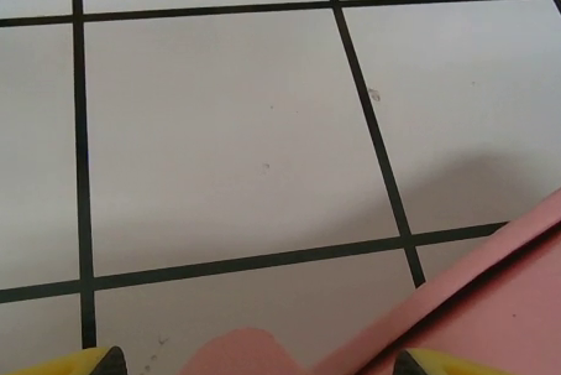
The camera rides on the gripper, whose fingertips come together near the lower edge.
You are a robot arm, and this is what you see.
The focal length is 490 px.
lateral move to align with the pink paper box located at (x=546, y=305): right by 63 mm
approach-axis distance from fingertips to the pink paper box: 16 mm
